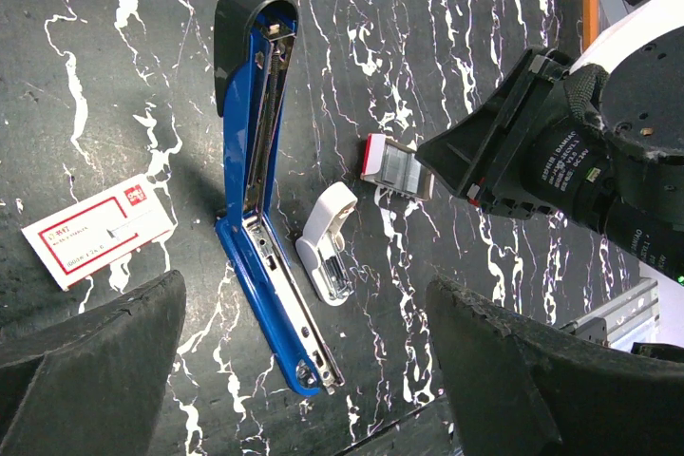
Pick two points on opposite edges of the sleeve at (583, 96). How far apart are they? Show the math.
Real size: about 3.2 cm
Opposite edges: (580, 124), (588, 64)
Apparent size = sqrt((588 - 580)^2 + (124 - 64)^2) = 61 px
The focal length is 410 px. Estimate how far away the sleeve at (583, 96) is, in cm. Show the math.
Depth = focal length * real size / apparent size = 410 * 3.2 / 61 = 21.5 cm
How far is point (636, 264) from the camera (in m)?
0.652
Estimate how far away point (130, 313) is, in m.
0.102
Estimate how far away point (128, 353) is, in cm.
10.2
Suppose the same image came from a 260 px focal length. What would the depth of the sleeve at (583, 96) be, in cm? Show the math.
Depth = focal length * real size / apparent size = 260 * 3.2 / 61 = 13.6 cm
